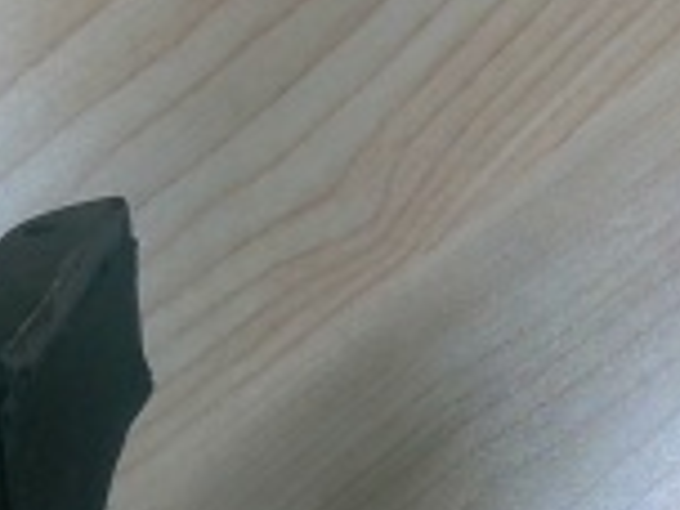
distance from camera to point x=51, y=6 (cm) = 18
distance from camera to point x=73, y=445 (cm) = 9
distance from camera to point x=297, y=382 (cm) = 16
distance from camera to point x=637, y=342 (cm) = 17
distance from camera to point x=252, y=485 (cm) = 16
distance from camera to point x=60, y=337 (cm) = 9
